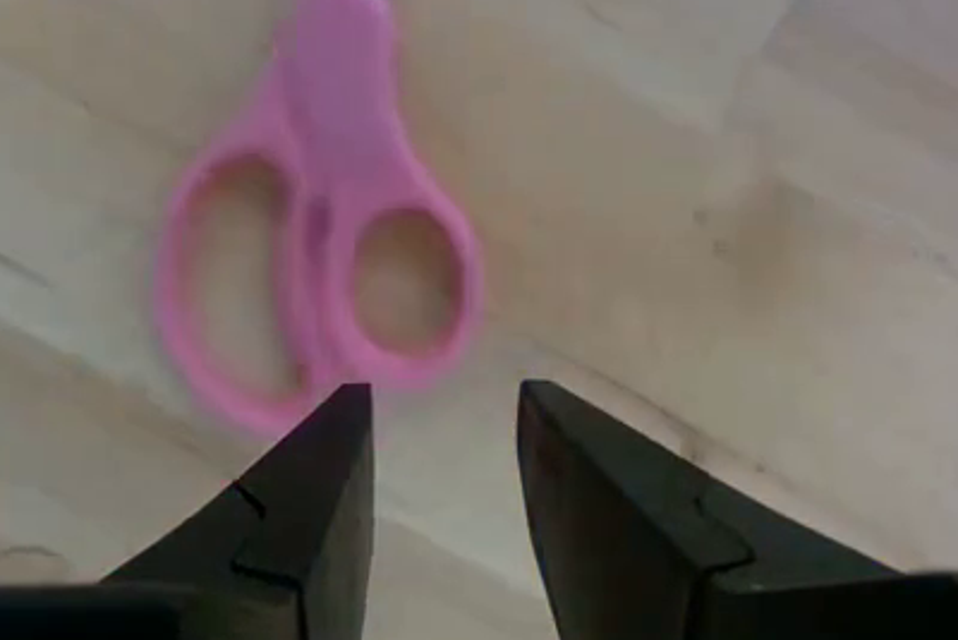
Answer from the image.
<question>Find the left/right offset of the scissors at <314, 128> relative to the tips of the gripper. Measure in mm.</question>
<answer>Left: 22 millimetres</answer>
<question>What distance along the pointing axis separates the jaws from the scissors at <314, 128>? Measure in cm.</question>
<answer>3.4 centimetres</answer>
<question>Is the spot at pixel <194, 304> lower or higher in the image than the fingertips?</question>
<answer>Higher</answer>
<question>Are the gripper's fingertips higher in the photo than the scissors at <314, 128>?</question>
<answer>No</answer>
